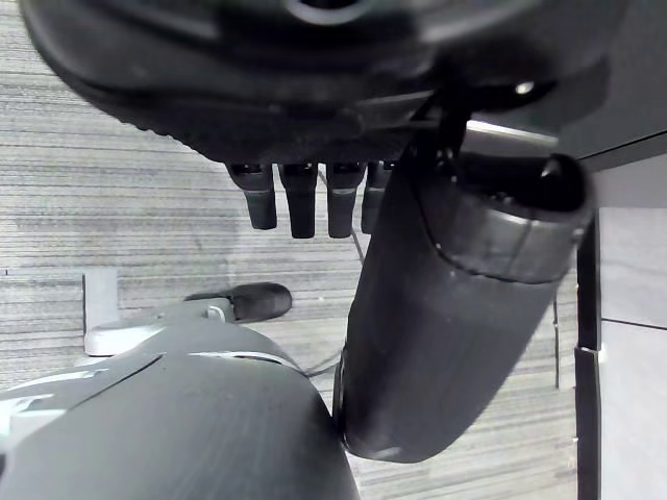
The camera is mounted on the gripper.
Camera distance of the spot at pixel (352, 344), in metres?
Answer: 0.072 metres
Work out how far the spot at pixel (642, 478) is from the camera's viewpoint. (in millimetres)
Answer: 660 millimetres
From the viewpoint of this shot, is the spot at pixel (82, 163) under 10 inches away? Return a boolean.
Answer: false
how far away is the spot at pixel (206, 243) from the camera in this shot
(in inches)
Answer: 22.2 inches
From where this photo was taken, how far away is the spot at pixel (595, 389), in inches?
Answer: 29.4 inches
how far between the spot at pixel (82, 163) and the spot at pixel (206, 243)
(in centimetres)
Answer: 24.1 centimetres
